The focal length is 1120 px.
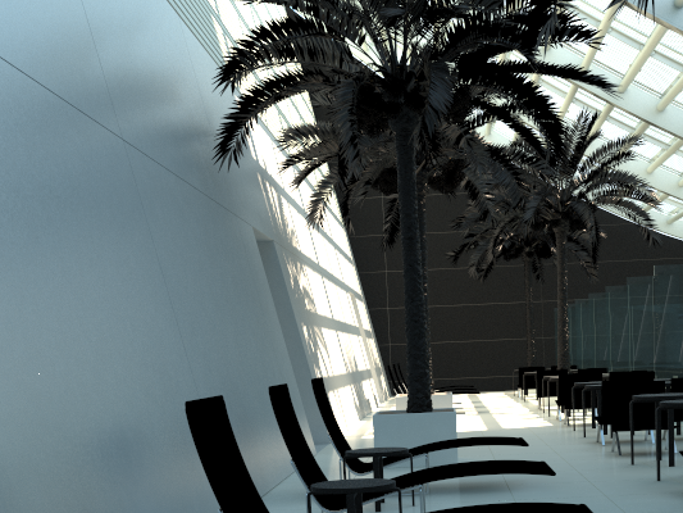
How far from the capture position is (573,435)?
16.9 metres

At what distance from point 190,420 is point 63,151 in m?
3.12

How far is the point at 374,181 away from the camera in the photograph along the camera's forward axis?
19922mm

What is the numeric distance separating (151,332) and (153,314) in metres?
0.25

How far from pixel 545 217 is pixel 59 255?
2090 centimetres

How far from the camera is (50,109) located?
801 cm

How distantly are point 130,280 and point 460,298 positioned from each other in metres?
30.3

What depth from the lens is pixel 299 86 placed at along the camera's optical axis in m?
14.7

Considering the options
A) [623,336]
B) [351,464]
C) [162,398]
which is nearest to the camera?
[162,398]

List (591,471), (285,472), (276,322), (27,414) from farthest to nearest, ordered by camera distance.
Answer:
(276,322) > (285,472) > (591,471) > (27,414)

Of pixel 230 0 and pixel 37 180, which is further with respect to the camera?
pixel 230 0

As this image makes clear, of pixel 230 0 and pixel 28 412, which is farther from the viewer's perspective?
pixel 230 0

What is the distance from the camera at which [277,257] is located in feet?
59.0

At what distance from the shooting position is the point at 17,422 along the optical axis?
5596mm

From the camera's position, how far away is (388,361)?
38430 mm

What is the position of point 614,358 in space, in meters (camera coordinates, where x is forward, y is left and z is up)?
(24.15, -5.95, -2.16)

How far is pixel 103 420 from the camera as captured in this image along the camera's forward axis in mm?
6908

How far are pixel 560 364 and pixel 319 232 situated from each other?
6.56 metres

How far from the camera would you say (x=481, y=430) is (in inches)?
750

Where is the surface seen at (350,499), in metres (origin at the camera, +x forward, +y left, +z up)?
(6.89, -0.04, -1.50)

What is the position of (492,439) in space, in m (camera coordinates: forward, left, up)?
(10.99, -1.50, -1.79)

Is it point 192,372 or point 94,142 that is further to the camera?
point 192,372

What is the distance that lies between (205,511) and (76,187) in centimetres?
256
